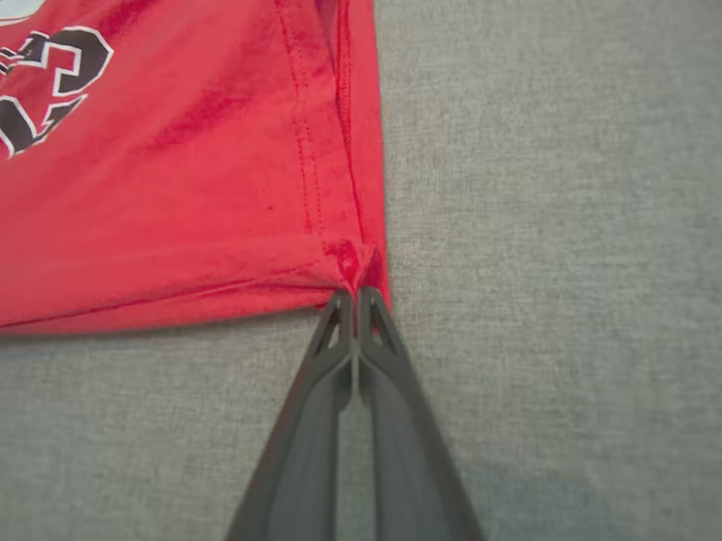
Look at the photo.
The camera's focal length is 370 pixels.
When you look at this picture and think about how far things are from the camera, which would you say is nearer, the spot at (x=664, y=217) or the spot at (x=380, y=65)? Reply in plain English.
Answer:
Closer: the spot at (x=664, y=217)
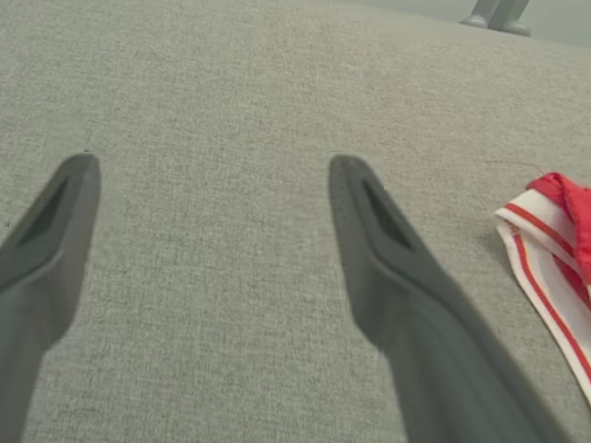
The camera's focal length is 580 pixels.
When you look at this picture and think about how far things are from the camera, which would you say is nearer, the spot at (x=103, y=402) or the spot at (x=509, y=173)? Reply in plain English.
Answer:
Closer: the spot at (x=103, y=402)
